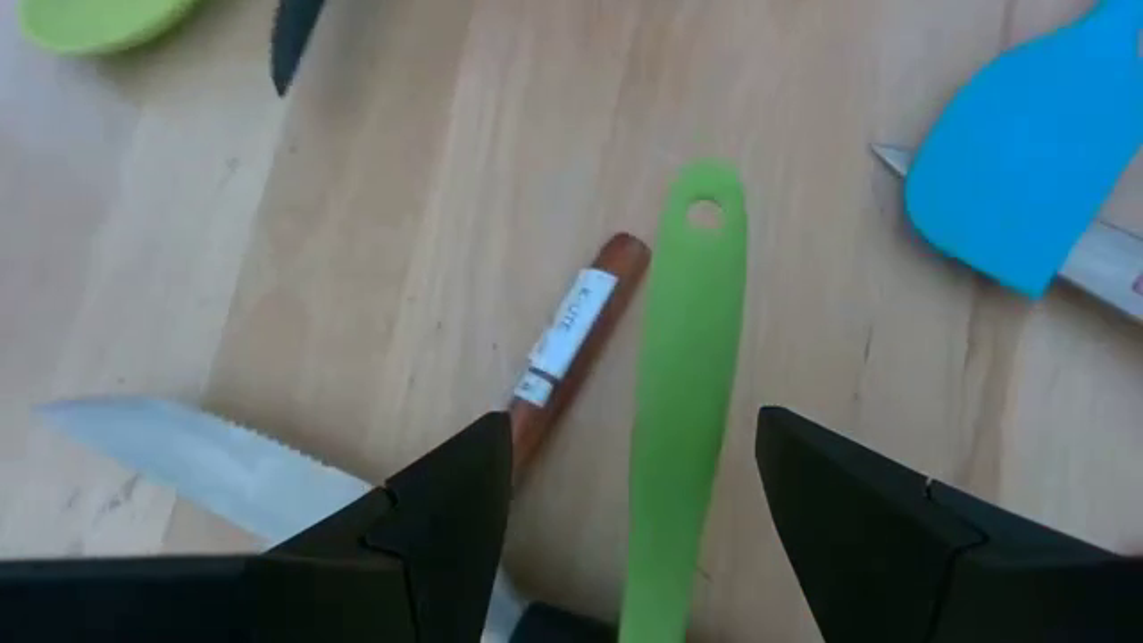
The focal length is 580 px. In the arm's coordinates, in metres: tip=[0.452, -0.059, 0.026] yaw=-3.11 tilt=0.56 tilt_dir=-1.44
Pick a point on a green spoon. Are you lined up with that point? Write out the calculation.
Green spoon: at (81, 27)
Where the gripper would land: (629, 428)
Gap right in the picture ≈ -0.155 m
Gap up in the picture ≈ 0.113 m
Picture right, in the arm's axes = (cos(yaw), sin(yaw)) = (cos(-3.11), sin(-3.11)) = (-1.000, -0.032)
Picture up, in the arm's axes = (-sin(yaw), cos(yaw)) = (0.032, -1.000)
Move = gap right × picture right + gap up × picture up = -0.155 × (-1.000, -0.032) + 0.113 × (0.032, -1.000) = (0.159, -0.108) m
Goal = tip + move = (0.452, -0.059) + (0.159, -0.108) = (0.611, -0.167) m
Length of the move = √(0.159² + (-0.108)²) = 0.192 m
Lined up (within 0.02 m)? 0.192 ≥ 0.02, so no
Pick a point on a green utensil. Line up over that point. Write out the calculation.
Green utensil: at (692, 327)
Where the gripper would land: (629, 428)
Gap right in the picture ≈ 0.011 m
Gap up in the picture ≈ 0.017 m
Picture right, in the arm's axes = (cos(yaw), sin(yaw)) = (cos(-3.11), sin(-3.11)) = (-1.000, -0.032)
Picture up, in the arm's axes = (-sin(yaw), cos(yaw)) = (0.032, -1.000)
Move = gap right × picture right + gap up × picture up = 0.011 × (-1.000, -0.032) + 0.017 × (0.032, -1.000) = (-0.010, -0.017) m
Goal = tip + move = (0.452, -0.059) + (-0.010, -0.017) = (0.442, -0.076) m
Length of the move = √((-0.010)² + (-0.017)²) = 0.01972 m
Lined up to begin with (within 0.02 m)? 0.01972 < 0.02, so yes
